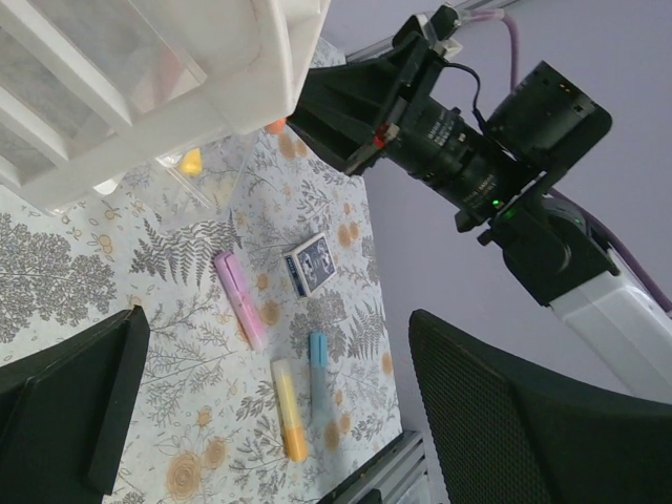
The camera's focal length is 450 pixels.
Please report the left/right offset of the purple highlighter at [231, 277] from the gripper. Report lengths in millimeters.

51 to the left

Approach-axis distance from fingertips to the purple highlighter at [231, 277], please. Report lengths in millimeters. Number only.

212

